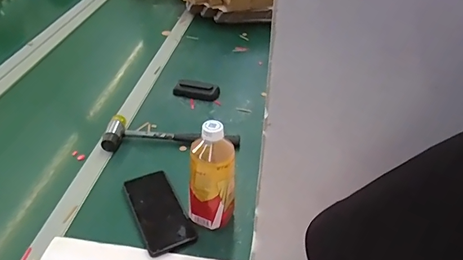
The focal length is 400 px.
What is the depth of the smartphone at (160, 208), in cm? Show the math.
Opposite edges: (142, 175), (173, 249)
Actual span parallel to the image plane ≈ 13.3 cm
Apparent span = √((173 − 142)² + (249 − 175)²) = 80 px
Depth = focal length × actual span ÷ apparent span = 400 × 13.3 ÷ 80 = 66.5 cm
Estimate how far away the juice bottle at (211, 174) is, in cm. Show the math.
Opposite edges: (213, 120), (210, 229)
Actual span parallel to the image plane ≈ 16.8 cm
Apparent span = √((213 − 210)² + (229 − 120)²) = 109 px
Depth = focal length × actual span ÷ apparent span = 400 × 16.8 ÷ 109 = 61.7 cm
